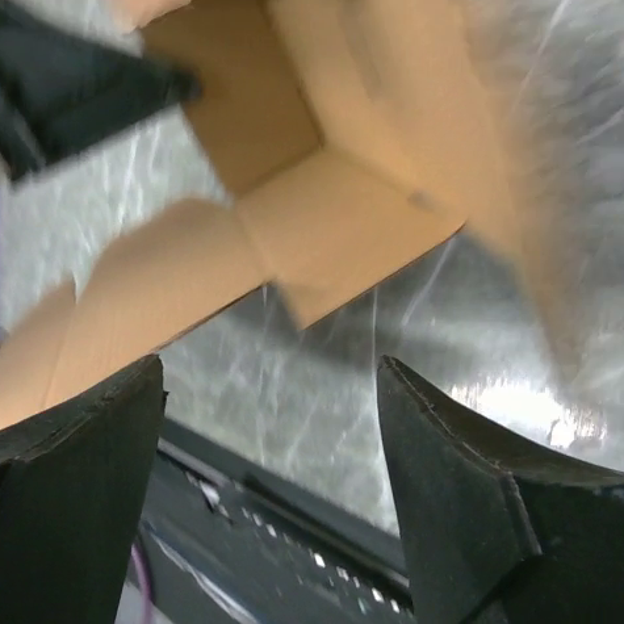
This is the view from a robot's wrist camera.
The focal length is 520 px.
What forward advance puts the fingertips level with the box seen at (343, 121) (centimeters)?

12 cm

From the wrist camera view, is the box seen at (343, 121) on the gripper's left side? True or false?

False

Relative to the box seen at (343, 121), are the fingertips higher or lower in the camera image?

Lower

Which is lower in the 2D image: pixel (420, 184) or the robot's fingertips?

The robot's fingertips

